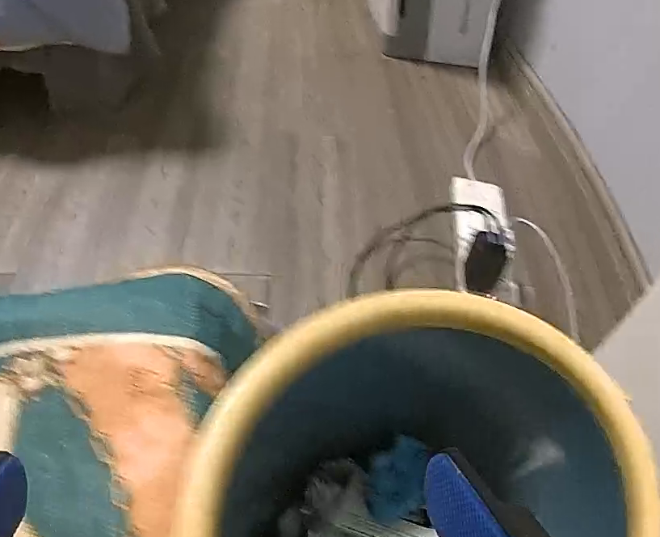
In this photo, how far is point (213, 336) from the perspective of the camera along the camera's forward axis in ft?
0.993

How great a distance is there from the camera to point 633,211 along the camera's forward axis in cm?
62.2

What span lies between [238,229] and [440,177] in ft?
1.083

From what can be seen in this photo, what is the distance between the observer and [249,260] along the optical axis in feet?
2.076

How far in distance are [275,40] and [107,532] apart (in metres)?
1.060

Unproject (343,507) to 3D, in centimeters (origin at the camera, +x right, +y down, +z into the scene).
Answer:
(1.7, 18.9, 36.6)

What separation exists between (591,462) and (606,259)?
1.653ft

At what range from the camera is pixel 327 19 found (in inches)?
44.82

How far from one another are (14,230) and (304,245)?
1.432ft

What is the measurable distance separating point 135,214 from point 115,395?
47.7 cm

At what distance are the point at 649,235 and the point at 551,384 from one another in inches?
17.94

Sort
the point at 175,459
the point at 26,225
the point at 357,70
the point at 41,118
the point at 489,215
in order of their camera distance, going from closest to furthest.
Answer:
1. the point at 175,459
2. the point at 489,215
3. the point at 26,225
4. the point at 41,118
5. the point at 357,70

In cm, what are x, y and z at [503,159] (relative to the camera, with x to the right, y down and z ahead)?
(30.8, -19.1, 82.0)

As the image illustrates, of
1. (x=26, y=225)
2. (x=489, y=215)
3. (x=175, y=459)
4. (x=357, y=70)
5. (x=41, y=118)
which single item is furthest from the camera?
(x=357, y=70)

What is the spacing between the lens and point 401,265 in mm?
646

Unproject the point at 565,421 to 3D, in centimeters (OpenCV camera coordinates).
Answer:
(15.2, 8.9, 27.6)

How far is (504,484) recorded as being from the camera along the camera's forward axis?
1.150ft

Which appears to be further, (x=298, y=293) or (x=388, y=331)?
(x=298, y=293)

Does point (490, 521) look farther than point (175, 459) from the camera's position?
No

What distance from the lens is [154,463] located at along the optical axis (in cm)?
22.9

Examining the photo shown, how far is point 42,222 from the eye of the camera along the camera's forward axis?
0.652 meters

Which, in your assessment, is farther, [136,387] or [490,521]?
[136,387]

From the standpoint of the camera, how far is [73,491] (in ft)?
0.699
